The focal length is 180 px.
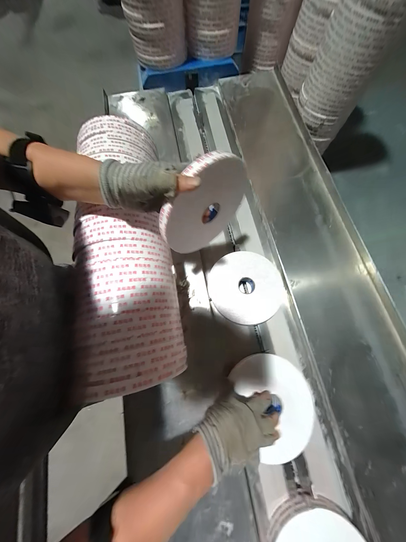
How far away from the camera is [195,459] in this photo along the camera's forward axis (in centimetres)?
24.2

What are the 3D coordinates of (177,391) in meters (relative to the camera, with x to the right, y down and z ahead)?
(-0.055, 0.261, 0.388)

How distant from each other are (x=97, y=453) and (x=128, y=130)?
1.554 m

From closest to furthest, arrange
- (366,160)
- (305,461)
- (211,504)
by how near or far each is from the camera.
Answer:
(211,504) → (305,461) → (366,160)

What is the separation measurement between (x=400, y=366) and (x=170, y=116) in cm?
91.7

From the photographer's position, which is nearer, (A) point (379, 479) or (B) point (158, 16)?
(A) point (379, 479)

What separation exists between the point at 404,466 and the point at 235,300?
1.424ft

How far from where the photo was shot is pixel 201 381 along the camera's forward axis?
0.369 meters

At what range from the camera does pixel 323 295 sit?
460 millimetres

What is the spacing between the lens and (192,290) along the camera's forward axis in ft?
1.452

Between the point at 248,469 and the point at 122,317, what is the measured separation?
40.8 cm

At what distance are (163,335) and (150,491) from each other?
17.9 cm

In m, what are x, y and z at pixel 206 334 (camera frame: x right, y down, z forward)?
(0.009, 0.146, 0.411)

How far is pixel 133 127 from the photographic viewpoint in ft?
1.217

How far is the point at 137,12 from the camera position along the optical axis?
463mm

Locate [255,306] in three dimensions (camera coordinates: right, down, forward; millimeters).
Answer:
(126, 84, 428)

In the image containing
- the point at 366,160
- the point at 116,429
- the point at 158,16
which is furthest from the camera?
the point at 116,429

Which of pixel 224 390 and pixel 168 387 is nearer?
pixel 224 390

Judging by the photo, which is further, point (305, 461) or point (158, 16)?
point (158, 16)

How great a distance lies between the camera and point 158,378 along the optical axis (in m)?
0.250

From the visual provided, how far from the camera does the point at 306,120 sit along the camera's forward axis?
58.9cm

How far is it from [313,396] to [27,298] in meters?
0.541

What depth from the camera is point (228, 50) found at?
657 mm
